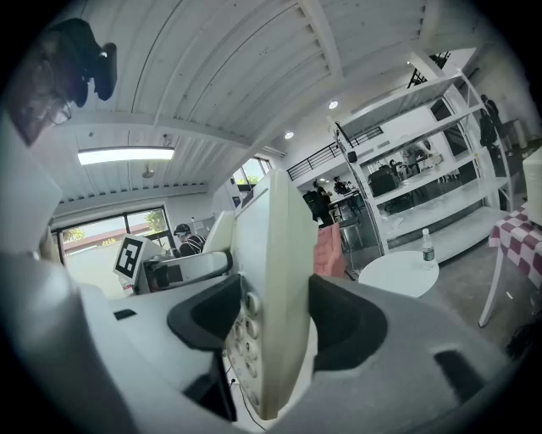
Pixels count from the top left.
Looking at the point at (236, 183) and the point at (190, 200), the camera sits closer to the point at (190, 200).
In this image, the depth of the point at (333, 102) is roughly 15.8 feet.
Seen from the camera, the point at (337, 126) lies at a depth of 3.5 feet.
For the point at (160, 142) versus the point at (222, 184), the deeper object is the point at (222, 184).
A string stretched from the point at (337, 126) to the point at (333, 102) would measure 21.1 feet.
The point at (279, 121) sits 6.1 feet from the camera.
